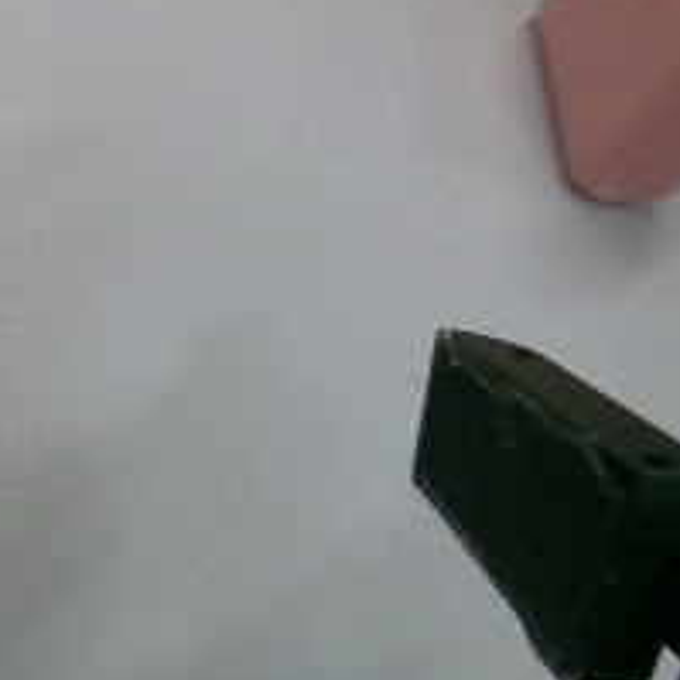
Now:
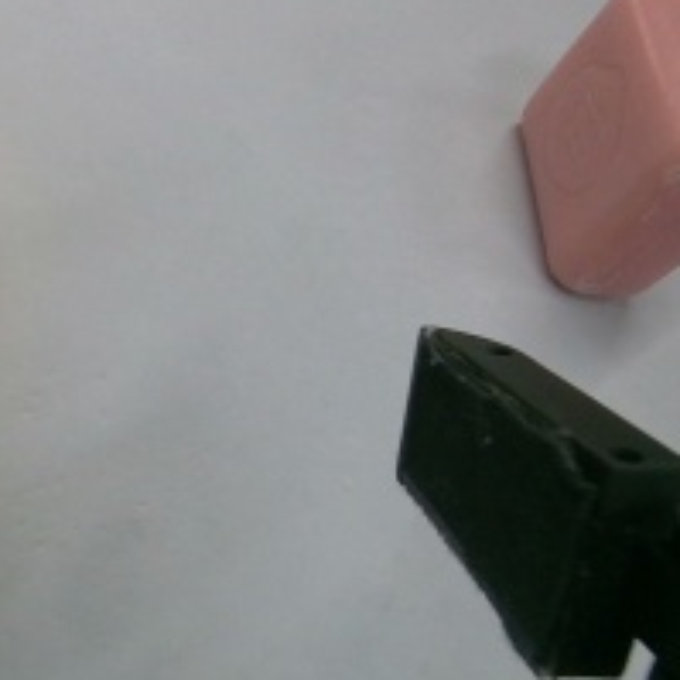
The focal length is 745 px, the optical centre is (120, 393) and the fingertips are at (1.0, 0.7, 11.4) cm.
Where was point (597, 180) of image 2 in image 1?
[626, 69]
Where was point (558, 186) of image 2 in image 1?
[580, 79]
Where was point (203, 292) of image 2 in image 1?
[189, 205]
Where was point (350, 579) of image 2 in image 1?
[358, 514]
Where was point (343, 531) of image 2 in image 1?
[349, 463]
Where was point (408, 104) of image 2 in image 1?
out of view
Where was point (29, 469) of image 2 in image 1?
out of view
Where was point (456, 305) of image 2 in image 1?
[467, 217]
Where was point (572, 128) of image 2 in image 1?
[597, 13]
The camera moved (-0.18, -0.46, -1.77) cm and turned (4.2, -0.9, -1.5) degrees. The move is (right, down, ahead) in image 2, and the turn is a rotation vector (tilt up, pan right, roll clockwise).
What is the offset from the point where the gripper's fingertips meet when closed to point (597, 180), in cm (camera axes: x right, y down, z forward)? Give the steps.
Match in image 1: (626, 69)
Lens distortion: small
With the camera's turn undone = (626, 69) rotated by (-4.2, 0.9, 1.5) degrees = (636, 142)
Disparity in x = 636 - 597 = 39 px
Pixels from centre = 636 - 120 = 516 px
Depth = (focal length * move right - pixels from centre * move ahead) / disparity = (745 * (-0.18) - 516 * (-1.77)) / 39 = (-134.1 - (-913.32)) / 39 = 779.22 / 39 = 20.0 cm
Right of the camera ≈ 13.0 cm
Down from the camera ≈ -5.8 cm
From the fingertips = (right, down, depth) - fingertips = (13.0, -5.8, 20.0) - (1.0, 0.7, 11.4) = (12.0, -6.5, 8.6) cm
Between the fingers? no
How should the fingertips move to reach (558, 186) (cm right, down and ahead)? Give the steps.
Match in image 1: (580, 79)
Lens distortion: small
With the camera's turn undone = (580, 79) rotated by (-4.2, 0.9, 1.5) degrees = (591, 151)
Disparity in y = 151 - 186 = -35 px
Pixels from centre = 151 - 393 = -242 px
Depth = (focal length * move down - pixels from centre * move ahead) / disparity = (745 * (-0.46) - (-242) * (-1.77)) / (-35) = (-342.7 - 428.34) / (-35) = -771.04 / (-35) = 22.0 cm
Right of the camera ≈ 13.1 cm
Down from the camera ≈ -6.2 cm
From the fingertips = (right, down, depth) - fingertips = (13.1, -6.2, 22.0) - (1.0, 0.7, 11.4) = (12.1, -6.9, 10.6) cm
Between the fingers? no
